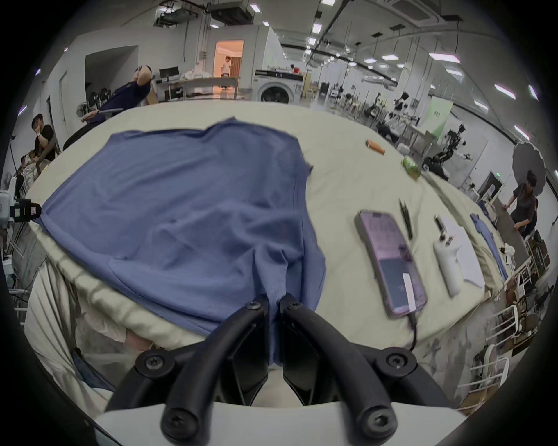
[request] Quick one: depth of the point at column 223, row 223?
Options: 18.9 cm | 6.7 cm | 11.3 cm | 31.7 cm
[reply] 18.9 cm
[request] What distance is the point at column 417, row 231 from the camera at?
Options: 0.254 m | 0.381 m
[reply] 0.254 m
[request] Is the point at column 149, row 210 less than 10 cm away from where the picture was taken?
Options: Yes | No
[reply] No
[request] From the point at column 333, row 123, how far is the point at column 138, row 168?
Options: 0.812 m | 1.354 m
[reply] 0.812 m
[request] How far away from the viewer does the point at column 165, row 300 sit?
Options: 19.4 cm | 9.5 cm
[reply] 9.5 cm
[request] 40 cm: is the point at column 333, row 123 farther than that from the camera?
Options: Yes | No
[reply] Yes
